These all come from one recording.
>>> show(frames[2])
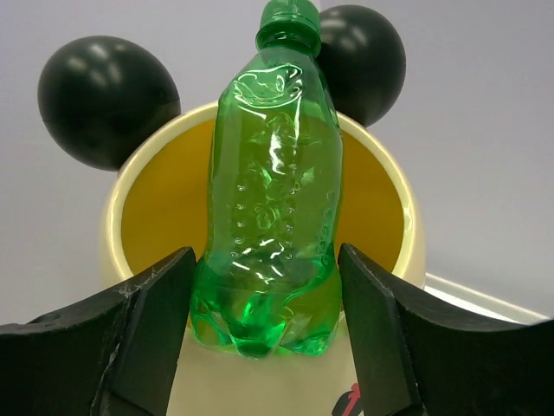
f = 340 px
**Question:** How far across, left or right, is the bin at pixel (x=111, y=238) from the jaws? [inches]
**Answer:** left by 2.7

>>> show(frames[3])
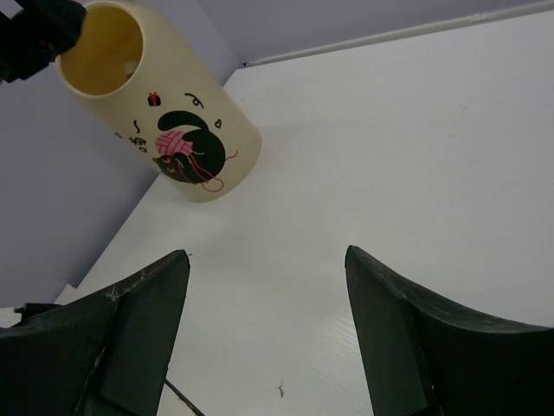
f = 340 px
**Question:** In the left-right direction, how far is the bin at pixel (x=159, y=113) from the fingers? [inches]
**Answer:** left by 6.5

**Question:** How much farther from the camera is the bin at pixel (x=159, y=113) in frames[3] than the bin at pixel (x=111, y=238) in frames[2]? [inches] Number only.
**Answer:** 13.4

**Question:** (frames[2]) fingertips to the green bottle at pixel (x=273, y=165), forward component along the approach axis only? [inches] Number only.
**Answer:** 0.5

